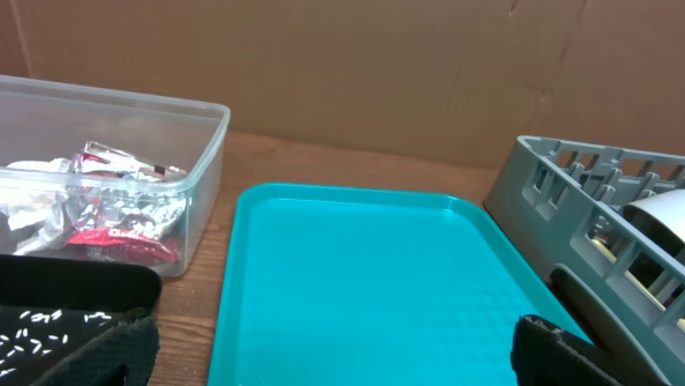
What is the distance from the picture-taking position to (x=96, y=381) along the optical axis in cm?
7.1

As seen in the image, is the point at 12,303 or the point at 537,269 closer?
the point at 12,303

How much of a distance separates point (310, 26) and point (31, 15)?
1.311ft

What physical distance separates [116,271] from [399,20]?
474 mm

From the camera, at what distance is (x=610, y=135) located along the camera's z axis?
2.053 feet

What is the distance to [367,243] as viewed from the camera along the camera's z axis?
15.98 inches

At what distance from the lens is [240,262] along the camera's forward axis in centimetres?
34.4

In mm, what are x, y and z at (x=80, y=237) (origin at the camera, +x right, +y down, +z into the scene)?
(-198, 34, 277)

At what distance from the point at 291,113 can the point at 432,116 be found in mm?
226

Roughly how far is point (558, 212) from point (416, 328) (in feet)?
0.699

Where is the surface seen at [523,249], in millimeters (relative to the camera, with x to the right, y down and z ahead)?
(213, 66, 443)

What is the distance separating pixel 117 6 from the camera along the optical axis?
0.524m

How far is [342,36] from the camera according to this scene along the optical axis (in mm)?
546

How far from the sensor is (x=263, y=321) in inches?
11.64

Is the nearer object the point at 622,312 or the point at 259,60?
the point at 622,312

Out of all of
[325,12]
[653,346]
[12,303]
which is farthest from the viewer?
[325,12]

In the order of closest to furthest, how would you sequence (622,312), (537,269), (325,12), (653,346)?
(653,346) → (622,312) → (537,269) → (325,12)

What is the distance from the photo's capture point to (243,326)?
0.948 feet

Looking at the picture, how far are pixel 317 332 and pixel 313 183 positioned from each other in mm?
244

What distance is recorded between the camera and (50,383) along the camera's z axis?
0.060 m

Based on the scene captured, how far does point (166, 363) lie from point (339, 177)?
0.331 m

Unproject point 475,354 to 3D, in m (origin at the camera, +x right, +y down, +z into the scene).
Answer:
(0.107, 0.130, 0.302)

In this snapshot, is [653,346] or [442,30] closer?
[653,346]
